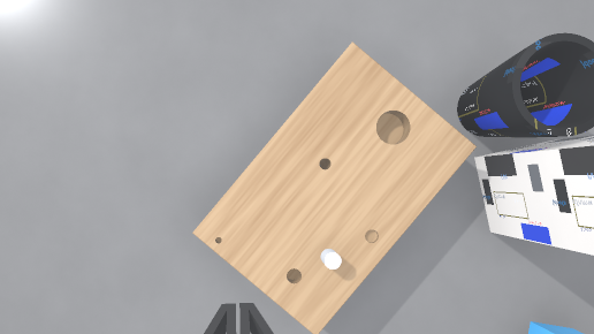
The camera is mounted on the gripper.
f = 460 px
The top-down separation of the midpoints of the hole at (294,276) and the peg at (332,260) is 27 millimeters.
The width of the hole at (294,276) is 10 millimeters.
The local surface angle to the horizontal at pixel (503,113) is 85°.
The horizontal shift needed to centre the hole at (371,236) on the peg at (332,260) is 32 millimeters.
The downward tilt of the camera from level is 85°.
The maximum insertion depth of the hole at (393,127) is 15 millimeters.
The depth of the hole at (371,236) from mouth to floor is 3 millimeters.
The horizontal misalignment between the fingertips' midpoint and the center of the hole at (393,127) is 120 millimeters.
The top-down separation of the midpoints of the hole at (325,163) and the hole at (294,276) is 78 millimeters.
